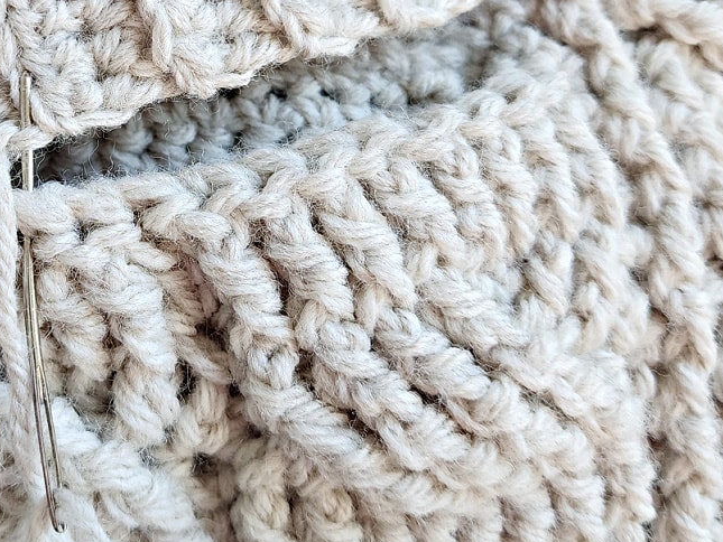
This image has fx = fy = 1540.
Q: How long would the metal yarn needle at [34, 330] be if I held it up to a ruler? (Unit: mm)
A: I make the metal yarn needle at [34, 330] about 60 mm.
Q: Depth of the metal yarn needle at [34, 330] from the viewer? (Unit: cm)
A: Roughly 20.2 cm.
